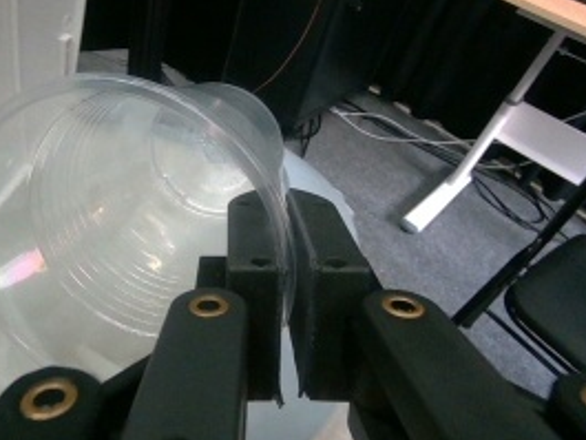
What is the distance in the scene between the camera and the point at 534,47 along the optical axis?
5.881 feet

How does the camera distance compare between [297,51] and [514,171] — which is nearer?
[297,51]

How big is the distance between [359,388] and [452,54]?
2108 mm

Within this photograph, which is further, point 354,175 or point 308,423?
point 354,175

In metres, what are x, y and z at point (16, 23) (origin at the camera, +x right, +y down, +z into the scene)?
(-0.109, -0.078, 0.175)

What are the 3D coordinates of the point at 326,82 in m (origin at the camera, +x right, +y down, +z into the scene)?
(0.113, -0.488, 1.726)

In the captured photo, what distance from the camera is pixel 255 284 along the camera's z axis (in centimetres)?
7.9

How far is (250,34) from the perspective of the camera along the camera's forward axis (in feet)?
4.905

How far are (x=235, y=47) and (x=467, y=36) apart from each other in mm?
935

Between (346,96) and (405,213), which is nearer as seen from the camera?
(405,213)

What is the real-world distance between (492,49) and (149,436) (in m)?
2.084

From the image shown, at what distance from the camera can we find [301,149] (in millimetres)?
1782

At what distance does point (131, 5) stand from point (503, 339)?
1.459 metres

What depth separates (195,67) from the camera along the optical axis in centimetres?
159.0

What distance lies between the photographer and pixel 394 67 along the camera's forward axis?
2148 millimetres

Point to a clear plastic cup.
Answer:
(91, 233)

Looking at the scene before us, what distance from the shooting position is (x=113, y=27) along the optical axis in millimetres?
1467

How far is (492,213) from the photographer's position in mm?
1852
